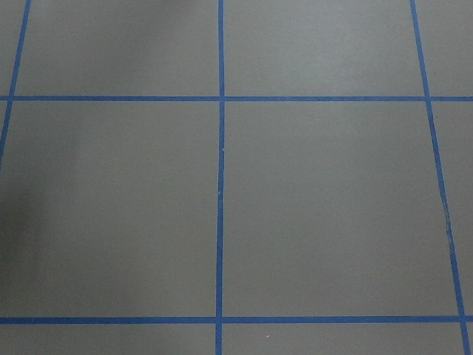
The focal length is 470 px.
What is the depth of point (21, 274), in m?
0.780
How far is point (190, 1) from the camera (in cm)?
97.9
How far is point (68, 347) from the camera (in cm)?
73.9
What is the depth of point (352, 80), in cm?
92.1
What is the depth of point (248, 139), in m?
0.868
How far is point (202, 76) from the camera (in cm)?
91.9
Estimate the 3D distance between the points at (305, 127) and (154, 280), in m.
0.386
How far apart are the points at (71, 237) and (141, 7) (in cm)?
49.0
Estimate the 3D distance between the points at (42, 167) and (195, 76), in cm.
33.3
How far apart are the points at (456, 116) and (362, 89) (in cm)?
18.3
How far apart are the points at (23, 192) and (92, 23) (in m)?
0.370
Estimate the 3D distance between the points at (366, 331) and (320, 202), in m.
0.222
